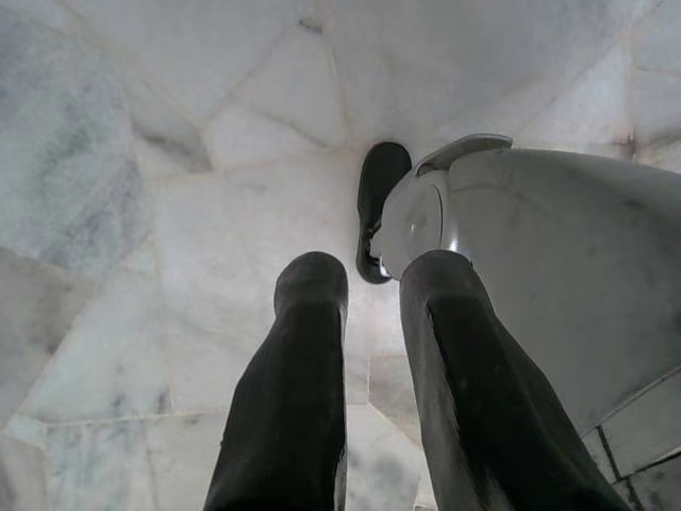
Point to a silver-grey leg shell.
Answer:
(532,257)

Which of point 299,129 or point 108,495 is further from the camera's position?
point 108,495

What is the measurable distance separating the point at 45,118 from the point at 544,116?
0.69 meters

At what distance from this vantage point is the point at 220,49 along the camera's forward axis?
1.826 feet

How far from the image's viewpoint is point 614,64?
1.809 feet

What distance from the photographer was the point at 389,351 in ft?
2.12

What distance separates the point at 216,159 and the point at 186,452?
1.570 feet

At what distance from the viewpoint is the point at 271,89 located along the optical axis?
567mm

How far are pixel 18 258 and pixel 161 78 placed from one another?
34.7 cm

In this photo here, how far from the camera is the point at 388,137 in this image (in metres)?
0.58

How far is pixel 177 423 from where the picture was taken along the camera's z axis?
0.68m

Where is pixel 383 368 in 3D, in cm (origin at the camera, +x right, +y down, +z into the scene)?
(6.3, 16.6, 65.3)

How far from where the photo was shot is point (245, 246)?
0.61 m

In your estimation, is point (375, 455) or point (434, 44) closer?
point (434, 44)

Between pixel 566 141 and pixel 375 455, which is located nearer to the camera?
pixel 566 141

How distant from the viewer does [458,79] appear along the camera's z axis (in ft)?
1.83

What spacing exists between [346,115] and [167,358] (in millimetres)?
454

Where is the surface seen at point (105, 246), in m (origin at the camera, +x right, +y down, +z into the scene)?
(-0.351, -0.021, 0.623)
